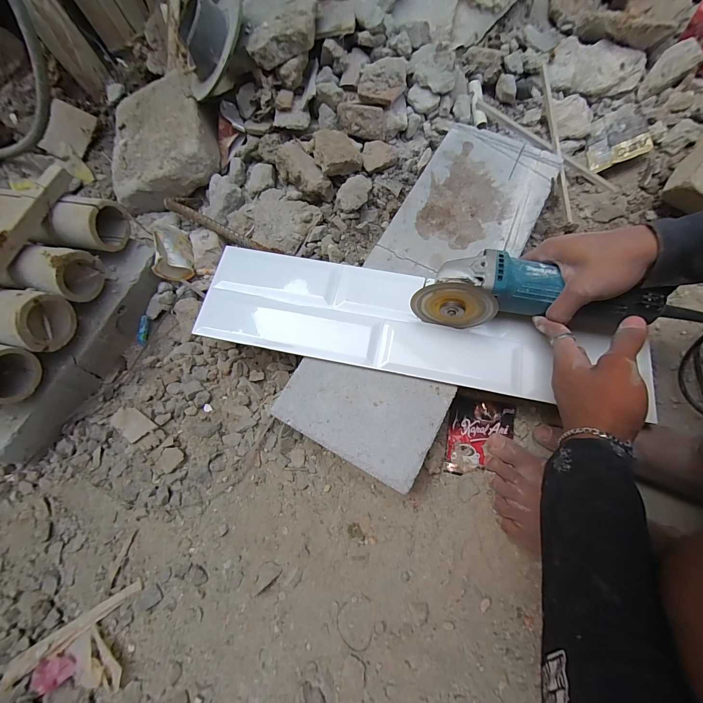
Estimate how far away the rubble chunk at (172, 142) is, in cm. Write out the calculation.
Edges: (162, 77), (161, 211)
Actual span ≈ 26.4 cm
Span in pixels = sqrt((162 - 161)^2 + (211 - 77)^2) = 134 px
Focal length ≈ 320 px
Distance from the camera = focal length * actual span / span in pixels = 320 * 26.4 / 134 = 63.0 cm
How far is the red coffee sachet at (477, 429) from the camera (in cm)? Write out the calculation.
Edges: (461, 394), (461, 474)
Actual span ≈ 11.4 cm
Span in pixels = 474 - 394 = 80 px
Distance from the camera = focal length * actual span / span in pixels = 320 * 11.4 / 80 = 45.6 cm
